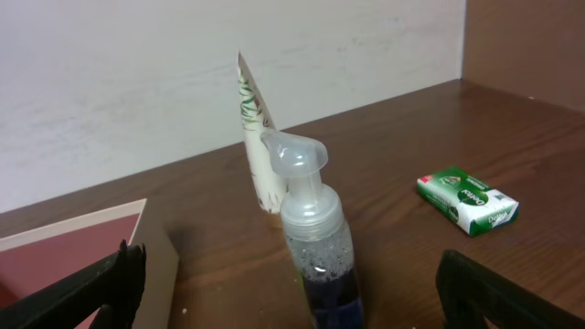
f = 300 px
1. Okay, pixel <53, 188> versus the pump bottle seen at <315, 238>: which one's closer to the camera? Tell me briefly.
The pump bottle seen at <315, 238>, it seems.
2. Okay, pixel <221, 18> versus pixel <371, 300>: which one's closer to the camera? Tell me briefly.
Pixel <371, 300>, it seems.
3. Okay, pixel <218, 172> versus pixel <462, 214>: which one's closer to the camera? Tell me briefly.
Pixel <462, 214>, it seems.
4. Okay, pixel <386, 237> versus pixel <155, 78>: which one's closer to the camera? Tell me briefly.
Pixel <386, 237>, it seems.
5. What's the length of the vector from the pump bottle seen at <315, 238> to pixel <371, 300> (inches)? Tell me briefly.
4.9 inches or so.
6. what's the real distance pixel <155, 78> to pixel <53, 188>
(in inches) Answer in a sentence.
The distance is about 12.0 inches.
